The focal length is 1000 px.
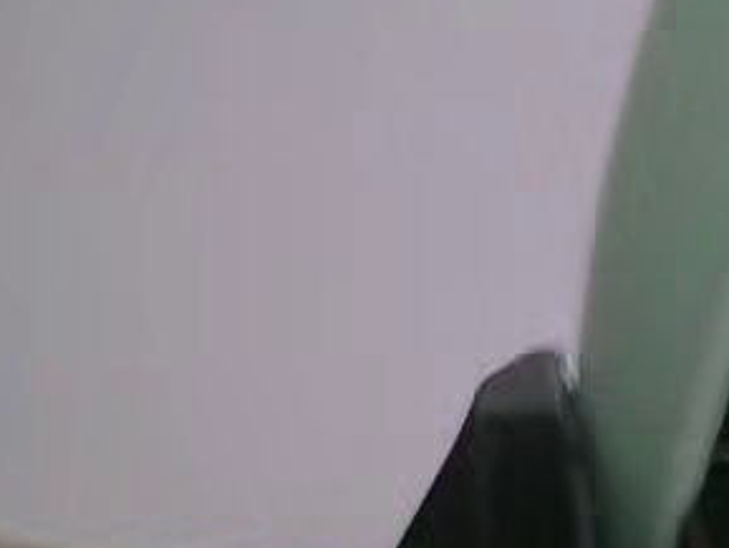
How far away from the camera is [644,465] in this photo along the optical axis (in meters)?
0.06

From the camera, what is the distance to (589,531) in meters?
0.06

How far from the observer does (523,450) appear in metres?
0.07

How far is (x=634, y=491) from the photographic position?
6.5cm
